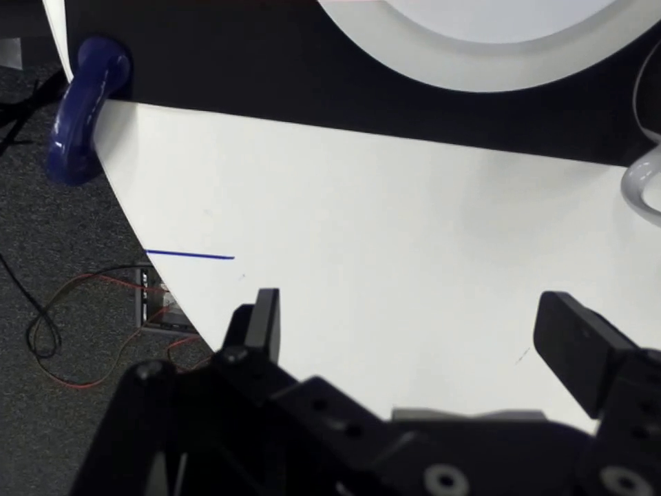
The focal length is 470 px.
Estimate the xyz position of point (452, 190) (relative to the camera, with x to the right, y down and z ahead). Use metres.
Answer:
(0.084, -0.040, 0.330)

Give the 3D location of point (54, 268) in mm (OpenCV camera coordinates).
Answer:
(-718, 53, 1199)

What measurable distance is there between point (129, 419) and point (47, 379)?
154.4 centimetres

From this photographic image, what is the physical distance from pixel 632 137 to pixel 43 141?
1134 mm

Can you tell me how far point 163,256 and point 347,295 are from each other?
5.58 inches

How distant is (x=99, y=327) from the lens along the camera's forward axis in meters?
1.288

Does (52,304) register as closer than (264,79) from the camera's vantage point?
No

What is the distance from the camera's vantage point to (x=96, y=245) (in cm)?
117.4

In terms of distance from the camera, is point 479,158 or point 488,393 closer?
point 479,158

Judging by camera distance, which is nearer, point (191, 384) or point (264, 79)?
point (191, 384)

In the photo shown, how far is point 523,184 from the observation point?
33.0 centimetres

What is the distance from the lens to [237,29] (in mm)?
277

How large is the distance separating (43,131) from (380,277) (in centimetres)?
99.8

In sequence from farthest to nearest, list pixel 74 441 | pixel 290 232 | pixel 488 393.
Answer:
pixel 74 441, pixel 488 393, pixel 290 232

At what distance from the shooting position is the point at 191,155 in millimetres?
312

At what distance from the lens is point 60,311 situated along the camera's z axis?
1260 mm

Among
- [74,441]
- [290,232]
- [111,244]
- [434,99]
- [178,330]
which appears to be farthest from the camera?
[74,441]

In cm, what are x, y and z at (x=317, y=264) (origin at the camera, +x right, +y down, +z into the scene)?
(-1.0, 1.2, 35.3)

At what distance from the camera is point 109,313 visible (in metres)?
1.269

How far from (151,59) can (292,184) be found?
11.6 centimetres

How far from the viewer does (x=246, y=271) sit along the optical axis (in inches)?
13.89

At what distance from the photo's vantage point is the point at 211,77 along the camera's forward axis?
11.38 inches
